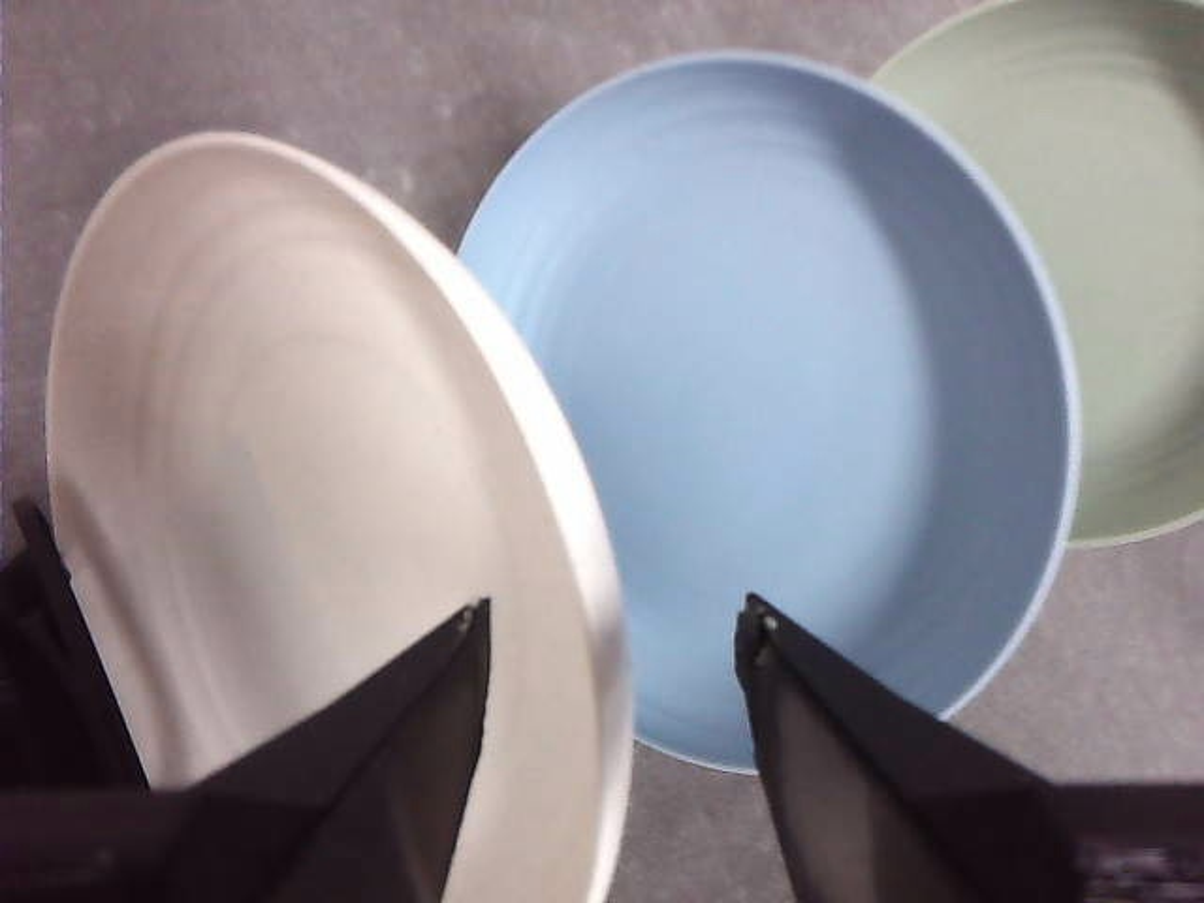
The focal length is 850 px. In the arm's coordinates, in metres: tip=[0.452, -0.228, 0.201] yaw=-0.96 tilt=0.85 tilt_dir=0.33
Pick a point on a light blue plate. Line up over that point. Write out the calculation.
Light blue plate: at (783, 309)
Going straight down, the gripper lands at: (615, 625)
Error right in the picture ≈ 0.070 m
Error up in the picture ≈ 0.112 m
Picture right, in the arm's axes = (cos(yaw), sin(yaw)) = (cos(-0.96), sin(-0.96)) = (0.574, -0.819)
Picture up, in the arm's axes = (-sin(yaw), cos(yaw)) = (0.819, 0.574)
Move = error right × picture right + error up × picture up = 0.070 × (0.574, -0.819) + 0.112 × (0.819, 0.574) = (0.132, 0.007) m
Goal = tip + move = (0.452, -0.228) + (0.132, 0.007) = (0.584, -0.221) m
Length of the move = √(0.132² + 0.007²) = 0.132 m
Already lined up (within 0.02 m)? 0.132 ≥ 0.02, so no
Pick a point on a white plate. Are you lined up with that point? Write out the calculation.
White plate: at (311, 443)
Going straight down, the gripper lands at: (615, 625)
Error right in the picture ≈ -0.054 m
Error up in the picture ≈ 0.059 m
Picture right, in the arm's axes = (cos(yaw), sin(yaw)) = (cos(-0.96), sin(-0.96)) = (0.574, -0.819)
Picture up, in the arm's axes = (-sin(yaw), cos(yaw)) = (0.819, 0.574)
Move = error right × picture right + error up × picture up = -0.054 × (0.574, -0.819) + 0.059 × (0.819, 0.574) = (0.017, 0.078) m
Goal = tip + move = (0.452, -0.228) + (0.017, 0.078) = (0.469, -0.150) m
Length of the move = √(0.017² + 0.078²) = 0.080 m
Lined up (within 0.02 m)? 0.080 ≥ 0.02, so no
